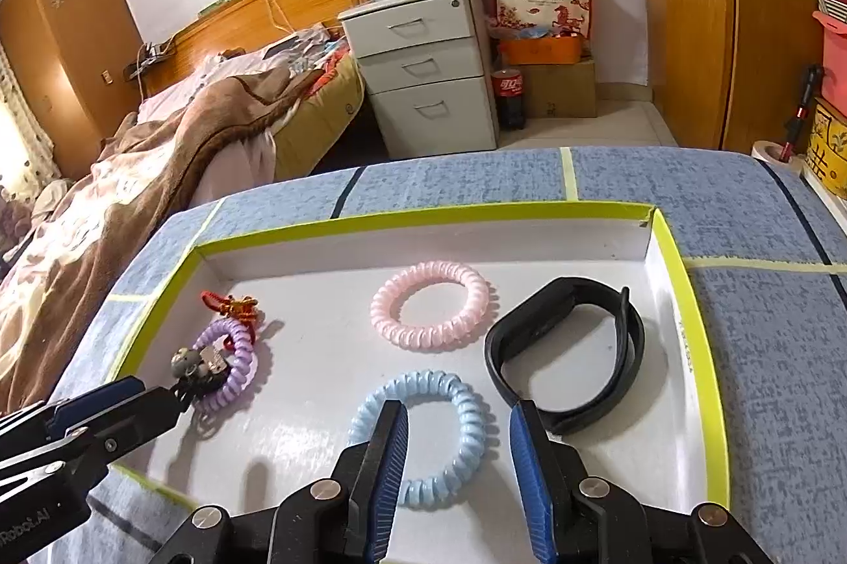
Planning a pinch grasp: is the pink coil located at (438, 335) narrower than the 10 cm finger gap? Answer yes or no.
Yes.
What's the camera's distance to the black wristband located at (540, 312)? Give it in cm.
Maybe 15.3 cm.
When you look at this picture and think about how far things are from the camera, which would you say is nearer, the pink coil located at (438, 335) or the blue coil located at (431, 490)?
The nearer one is the blue coil.
